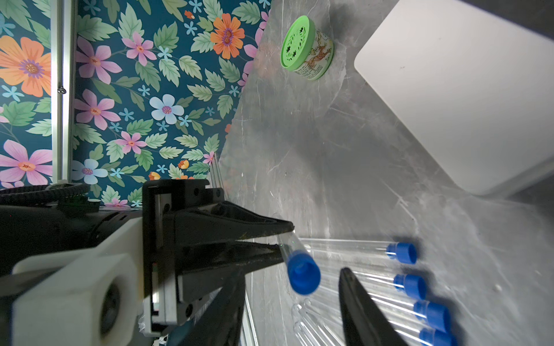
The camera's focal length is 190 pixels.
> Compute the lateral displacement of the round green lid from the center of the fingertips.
Right 0.010m.
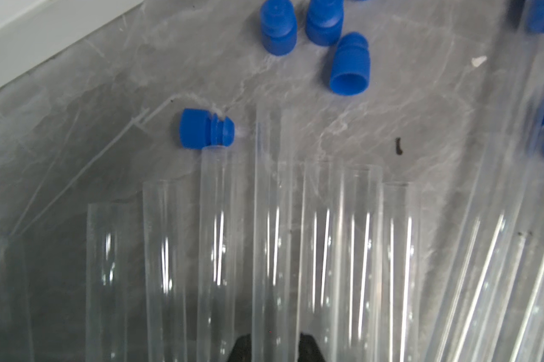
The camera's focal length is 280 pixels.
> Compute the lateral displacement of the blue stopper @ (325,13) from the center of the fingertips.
Right 0.017m.
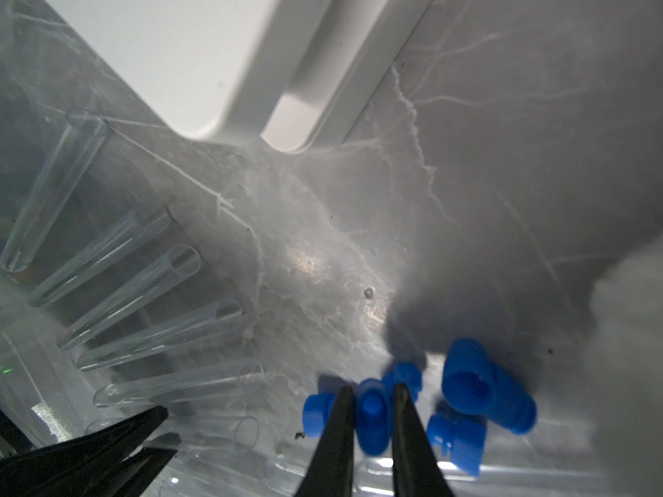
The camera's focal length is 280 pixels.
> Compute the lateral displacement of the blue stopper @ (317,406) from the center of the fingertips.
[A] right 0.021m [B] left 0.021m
B
